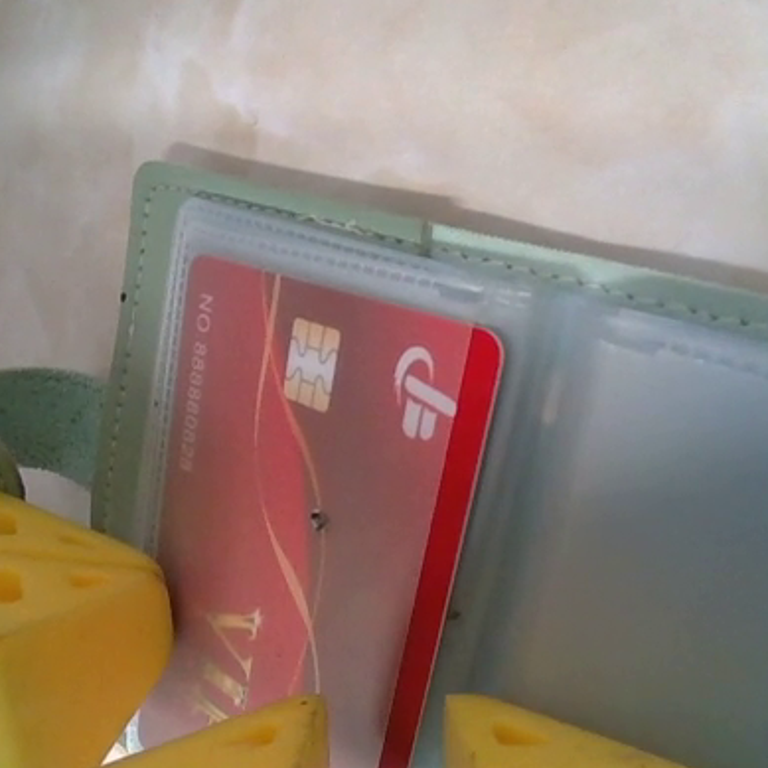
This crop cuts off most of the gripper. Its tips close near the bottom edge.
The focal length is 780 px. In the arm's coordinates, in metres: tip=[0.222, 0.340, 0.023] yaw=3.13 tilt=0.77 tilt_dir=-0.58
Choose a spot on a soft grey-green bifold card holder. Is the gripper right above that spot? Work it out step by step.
Soft grey-green bifold card holder: at (735, 563)
Going straight down, the gripper lands at: (413, 718)
Offset right in the image ≈ 0.037 m
Offset up in the image ≈ 0.024 m
Image right, in the arm's axes = (cos(yaw), sin(yaw)) = (cos(3.13), sin(3.13)) = (-1.000, 0.012)
Image up, in the arm's axes = (-sin(yaw), cos(yaw)) = (-0.012, -1.000)
Move = offset right × image right + offset up × image up = 0.037 × (-1.000, 0.012) + 0.024 × (-0.012, -1.000) = (-0.037, -0.024) m
Goal = tip + move = (0.222, 0.340) + (-0.037, -0.024) = (0.185, 0.316) m
Length of the move = √((-0.037)² + (-0.024)²) = 0.044 m
Lined up (within 0.02 m)? 0.044 ≥ 0.02, so no
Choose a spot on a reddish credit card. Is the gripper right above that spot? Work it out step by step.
Reddish credit card: at (332, 409)
Going straight down, the gripper lands at: (413, 718)
Offset right in the image ≈ -0.012 m
Offset up in the image ≈ 0.039 m
Image right, in the arm's axes = (cos(yaw), sin(yaw)) = (cos(3.13), sin(3.13)) = (-1.000, 0.012)
Image up, in the arm's axes = (-sin(yaw), cos(yaw)) = (-0.012, -1.000)
Move = offset right × image right + offset up × image up = -0.012 × (-1.000, 0.012) + 0.039 × (-0.012, -1.000) = (0.012, -0.039) m
Goal = tip + move = (0.222, 0.340) + (0.012, -0.039) = (0.234, 0.301) m
Length of the move = √(0.012² + (-0.039)²) = 0.041 m
Lined up (within 0.02 m)? 0.041 ≥ 0.02, so no
